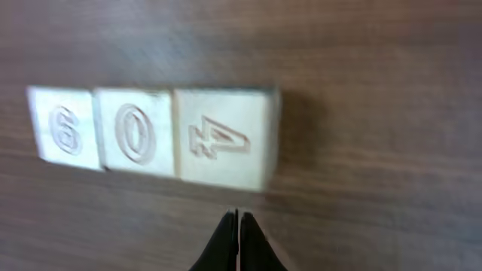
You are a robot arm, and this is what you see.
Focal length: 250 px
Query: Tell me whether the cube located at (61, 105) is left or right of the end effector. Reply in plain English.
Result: From the hand's current position, the cube located at (61, 105) is to the left.
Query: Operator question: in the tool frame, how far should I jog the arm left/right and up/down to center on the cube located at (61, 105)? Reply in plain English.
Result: The sideways and vertical offset from the gripper's axis to the cube located at (61, 105) is 65 mm to the left and 44 mm up.
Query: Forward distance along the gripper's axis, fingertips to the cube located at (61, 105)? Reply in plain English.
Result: Ignoring sideways offset, the cube located at (61, 105) is ahead of the fingertips along the gripper's pointing direction by 13 mm.
